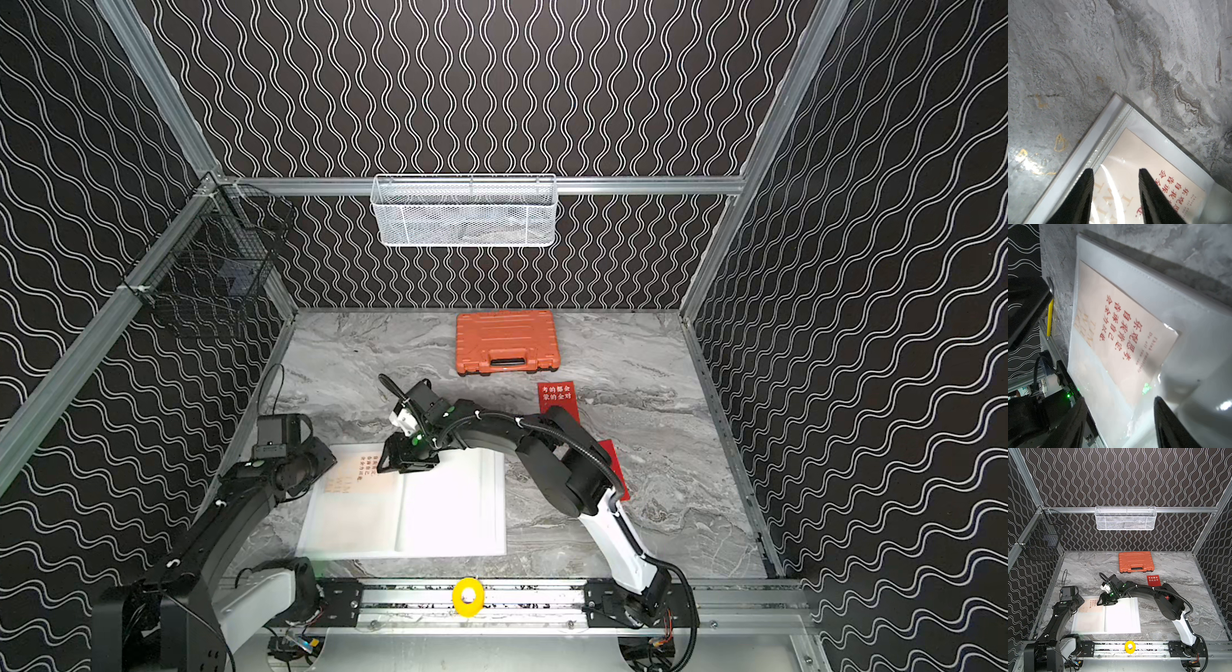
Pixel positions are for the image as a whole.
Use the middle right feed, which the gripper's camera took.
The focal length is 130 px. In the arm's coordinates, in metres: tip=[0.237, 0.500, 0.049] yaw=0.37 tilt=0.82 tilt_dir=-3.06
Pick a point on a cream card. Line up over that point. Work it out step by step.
Cream card: at (1121, 324)
Spot straight below the gripper: (1143, 387)
Offset right in the image ≈ -0.029 m
Offset up in the image ≈ 0.050 m
Image right, in the arm's axes = (cos(yaw), sin(yaw)) = (cos(0.37), sin(0.37)) = (0.932, 0.362)
Image up, in the arm's axes = (-sin(yaw), cos(yaw)) = (-0.362, 0.932)
Move = offset right * image right + offset up * image up = -0.029 * (0.932, 0.362) + 0.050 * (-0.362, 0.932) = (-0.045, 0.036) m
Goal = tip + move = (0.237, 0.500) + (-0.045, 0.036) = (0.192, 0.536) m
Length of the move = sqrt((-0.045)^2 + 0.036^2) = 0.058 m
Lined up before moving (within 0.02 m)? 0.058 >= 0.02, so no
